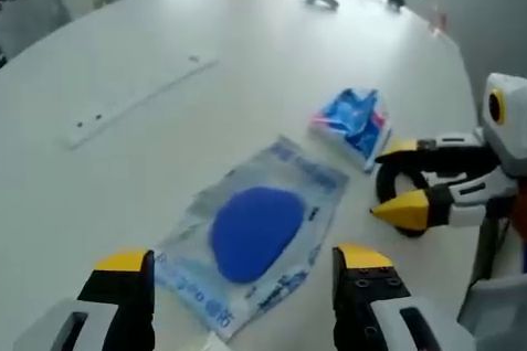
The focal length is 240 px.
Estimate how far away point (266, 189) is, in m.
0.249
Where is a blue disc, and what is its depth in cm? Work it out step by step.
Position in the image: (256, 223)
Edges: (223, 206), (281, 251)
Size in pixels = √((281 − 223)² + (251 − 206)²) = 73 px
Physical size ≈ 7.4 cm
Depth = focal length × physical size / size in pixels = 240 × 7.4 / 73 = 24.3 cm
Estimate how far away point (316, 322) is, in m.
0.176
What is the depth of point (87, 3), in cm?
184.4
